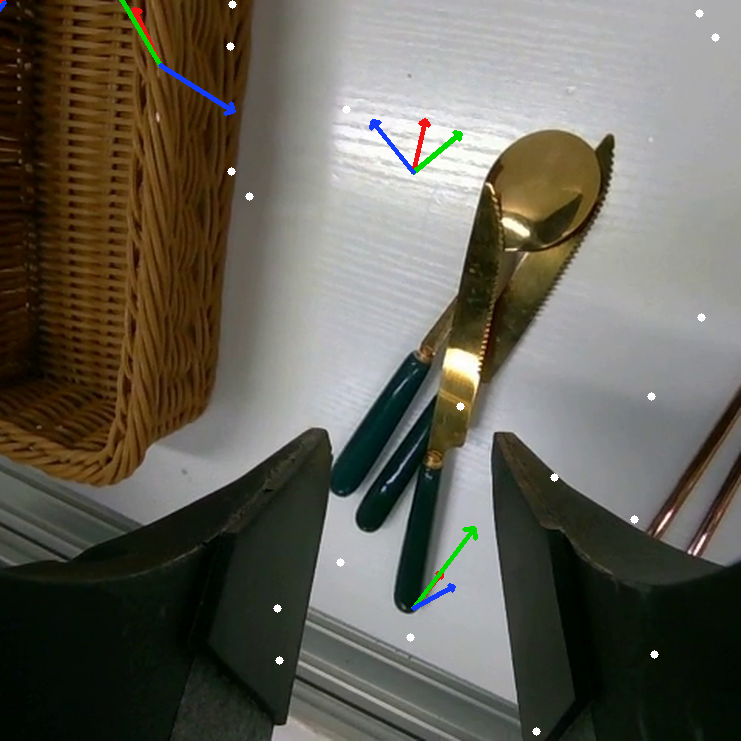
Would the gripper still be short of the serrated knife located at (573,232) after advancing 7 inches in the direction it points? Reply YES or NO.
NO
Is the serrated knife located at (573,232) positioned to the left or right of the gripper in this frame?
I'd say right.
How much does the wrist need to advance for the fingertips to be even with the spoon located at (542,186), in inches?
It's 4.5 inches.
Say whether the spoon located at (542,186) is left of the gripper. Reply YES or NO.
NO
